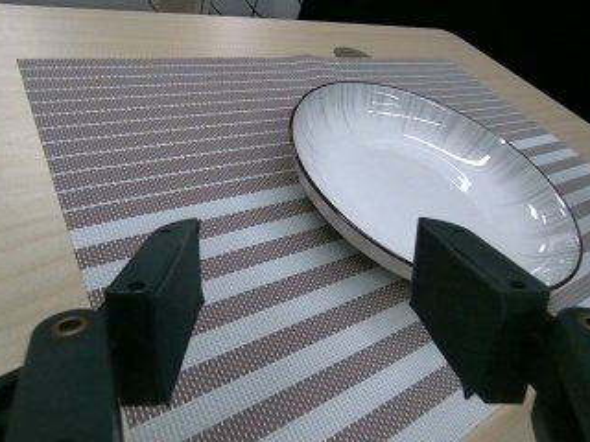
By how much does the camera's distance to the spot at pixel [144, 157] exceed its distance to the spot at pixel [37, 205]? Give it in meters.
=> Approximately 0.043 m.
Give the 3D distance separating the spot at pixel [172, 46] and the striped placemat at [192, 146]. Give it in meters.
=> Approximately 0.126 m.
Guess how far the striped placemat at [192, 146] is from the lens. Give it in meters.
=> Approximately 0.241 m.
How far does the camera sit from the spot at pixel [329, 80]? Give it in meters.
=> Approximately 0.355 m.
